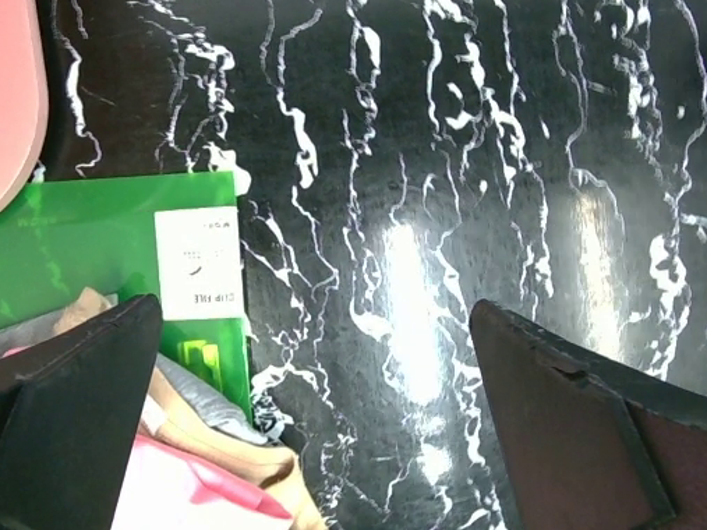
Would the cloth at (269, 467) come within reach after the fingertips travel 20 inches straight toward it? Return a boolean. True
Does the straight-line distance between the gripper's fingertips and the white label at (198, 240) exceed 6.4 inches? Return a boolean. True
